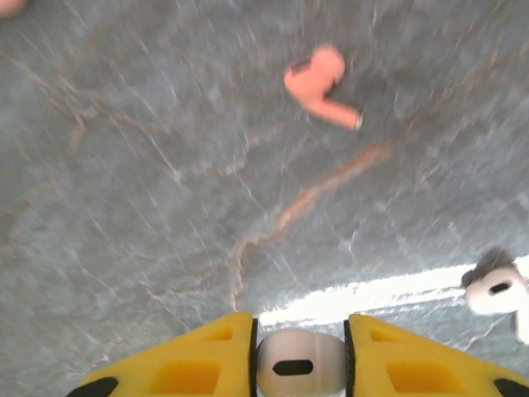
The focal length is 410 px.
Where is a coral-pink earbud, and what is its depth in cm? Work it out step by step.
Position in the image: (321, 91)
Edge pixels: (306, 61), (354, 129)
Apparent size = sqrt((354 - 306)^2 + (129 - 61)^2) = 83 px
Physical size ≈ 3.0 cm
Depth = focal length * physical size / apparent size = 410 * 3.0 / 83 = 14.8 cm
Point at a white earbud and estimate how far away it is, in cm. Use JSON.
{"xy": [300, 364], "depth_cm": 8.2}
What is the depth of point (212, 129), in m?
0.169
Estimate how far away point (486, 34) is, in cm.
13.9
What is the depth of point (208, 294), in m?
0.185
